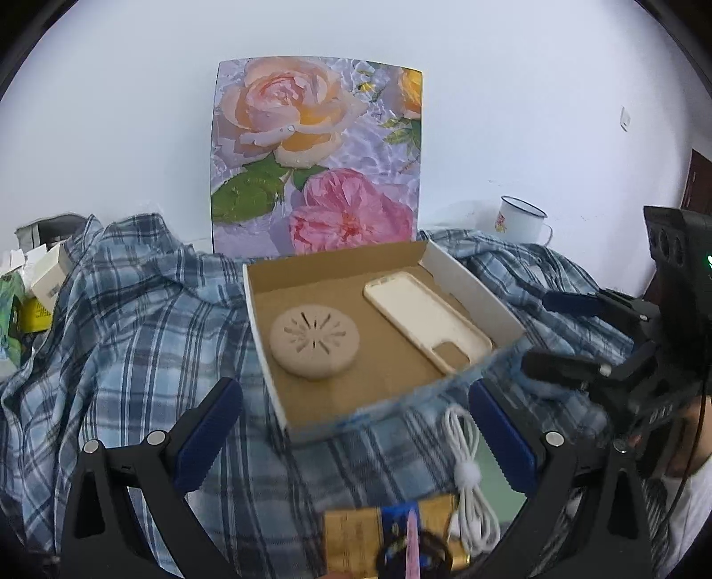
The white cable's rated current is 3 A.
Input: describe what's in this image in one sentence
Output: Gripper arms reach over a blue plaid cloth with an open shallow box holding a round beige item and a cream phone case, with a floral board behind it, a white mug to the right and a coiled white cable in front.
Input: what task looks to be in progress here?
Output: It looks like small items are being placed into or picked out of a shallow box with a gripper.
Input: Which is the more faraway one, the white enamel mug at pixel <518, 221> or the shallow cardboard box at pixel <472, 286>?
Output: the white enamel mug
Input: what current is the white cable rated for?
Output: 3 A
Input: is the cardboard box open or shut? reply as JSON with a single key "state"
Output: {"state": "open"}
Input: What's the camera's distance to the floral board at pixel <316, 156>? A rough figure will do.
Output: approx. 33 centimetres
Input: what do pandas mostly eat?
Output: Pandas mostly eat bamboo.
